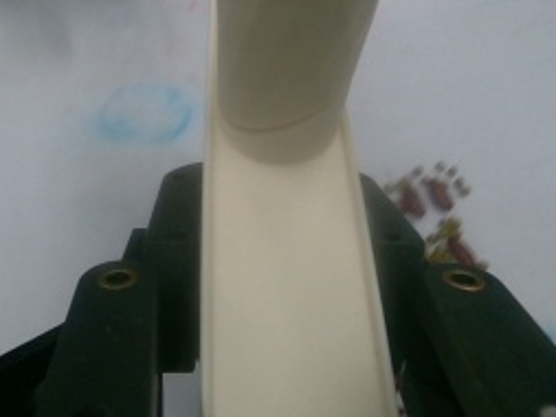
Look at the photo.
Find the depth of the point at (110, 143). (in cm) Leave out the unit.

23.5

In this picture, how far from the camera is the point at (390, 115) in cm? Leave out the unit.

26.3

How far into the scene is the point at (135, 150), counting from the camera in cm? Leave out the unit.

23.4

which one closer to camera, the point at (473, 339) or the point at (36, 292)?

point at (473, 339)

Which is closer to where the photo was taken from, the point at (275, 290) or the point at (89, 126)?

point at (275, 290)

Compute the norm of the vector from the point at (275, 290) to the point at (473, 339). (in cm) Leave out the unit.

2.9

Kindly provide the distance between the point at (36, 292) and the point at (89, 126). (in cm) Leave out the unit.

9.3

